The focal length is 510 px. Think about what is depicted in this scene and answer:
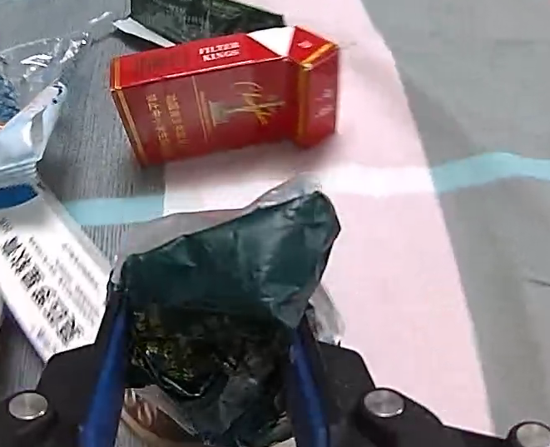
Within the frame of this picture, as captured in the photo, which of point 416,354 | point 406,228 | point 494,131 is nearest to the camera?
point 416,354

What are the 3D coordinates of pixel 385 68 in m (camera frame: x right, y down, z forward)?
(0.065, -0.087, 0.281)

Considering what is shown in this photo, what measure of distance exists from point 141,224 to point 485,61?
22.3cm

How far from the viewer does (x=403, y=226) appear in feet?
0.742

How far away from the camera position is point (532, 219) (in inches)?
8.90

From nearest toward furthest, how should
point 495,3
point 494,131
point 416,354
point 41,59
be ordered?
point 416,354, point 494,131, point 41,59, point 495,3

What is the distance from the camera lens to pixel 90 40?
30.3 centimetres

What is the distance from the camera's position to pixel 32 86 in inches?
10.92

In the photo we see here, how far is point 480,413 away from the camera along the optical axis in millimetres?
181

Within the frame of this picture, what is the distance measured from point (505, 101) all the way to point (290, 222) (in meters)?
0.217

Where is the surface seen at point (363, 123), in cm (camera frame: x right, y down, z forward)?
(4.6, -5.1, 25.9)

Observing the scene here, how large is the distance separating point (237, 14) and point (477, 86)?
5.60 inches

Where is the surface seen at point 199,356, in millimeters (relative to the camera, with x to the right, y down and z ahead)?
(-17, 31, 113)

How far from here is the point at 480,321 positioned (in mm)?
201

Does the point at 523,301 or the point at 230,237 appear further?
the point at 523,301

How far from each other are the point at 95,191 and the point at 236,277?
161 millimetres

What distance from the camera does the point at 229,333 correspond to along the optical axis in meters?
0.110

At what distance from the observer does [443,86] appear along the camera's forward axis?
0.273 metres

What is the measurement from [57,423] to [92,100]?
23.6cm

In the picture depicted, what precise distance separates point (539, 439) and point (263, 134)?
19.9 centimetres

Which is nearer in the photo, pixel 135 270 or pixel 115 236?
pixel 135 270

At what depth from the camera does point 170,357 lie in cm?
11.5

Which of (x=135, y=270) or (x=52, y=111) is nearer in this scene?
(x=135, y=270)
